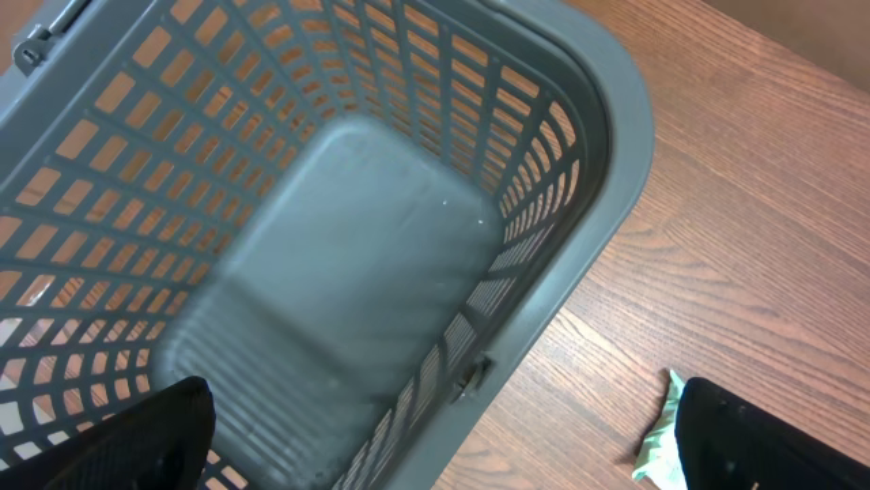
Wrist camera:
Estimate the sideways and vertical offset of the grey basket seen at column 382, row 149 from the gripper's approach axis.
left 0.059 m, down 0.042 m
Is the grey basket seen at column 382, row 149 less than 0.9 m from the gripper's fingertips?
yes
